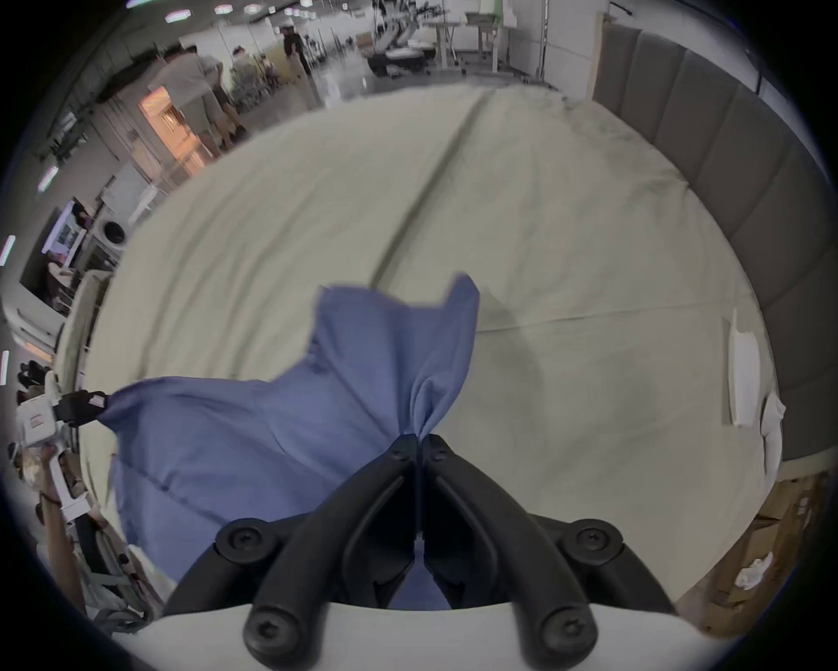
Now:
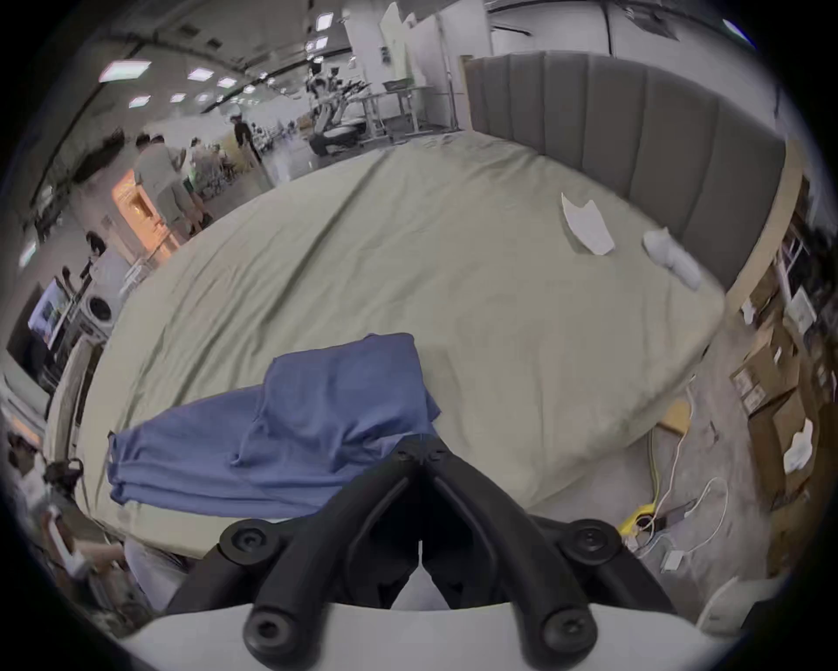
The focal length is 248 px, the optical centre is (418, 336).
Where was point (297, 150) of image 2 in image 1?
[352, 67]
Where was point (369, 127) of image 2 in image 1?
[440, 55]
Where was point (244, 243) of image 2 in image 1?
[250, 209]
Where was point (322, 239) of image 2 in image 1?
[380, 258]
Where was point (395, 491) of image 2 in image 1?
on the gripper
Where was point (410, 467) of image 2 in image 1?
on the gripper
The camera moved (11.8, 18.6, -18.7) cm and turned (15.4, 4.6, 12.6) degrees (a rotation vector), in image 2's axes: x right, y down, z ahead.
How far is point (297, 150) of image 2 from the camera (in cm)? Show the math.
Match in image 1: (352, 67)
Lens distortion: too large to triangulate
Depth ≈ 369.3 cm
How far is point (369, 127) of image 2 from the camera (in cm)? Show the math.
Match in image 1: (440, 55)
Lens distortion: too large to triangulate
Depth ≈ 297.8 cm
